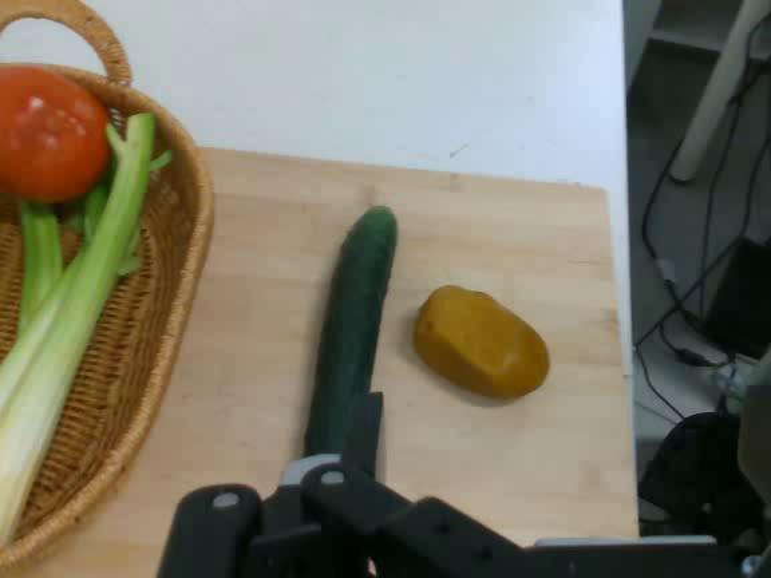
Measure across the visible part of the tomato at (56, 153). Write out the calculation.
Real span ≈ 8.3 cm
Edge pixels: (56, 72), (56, 202)
Apparent span = 202 − 72 = 130 px
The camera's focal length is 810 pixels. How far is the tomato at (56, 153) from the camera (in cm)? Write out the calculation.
Depth = focal length × real span / apparent span = 810 × 8.3 / 130 = 51.7 cm
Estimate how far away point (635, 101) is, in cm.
195.8
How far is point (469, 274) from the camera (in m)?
0.60
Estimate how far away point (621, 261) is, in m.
0.62
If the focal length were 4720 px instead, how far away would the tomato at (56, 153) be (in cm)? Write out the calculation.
Depth = focal length × real span / apparent span = 4720 × 8.3 / 130 = 301.4 cm
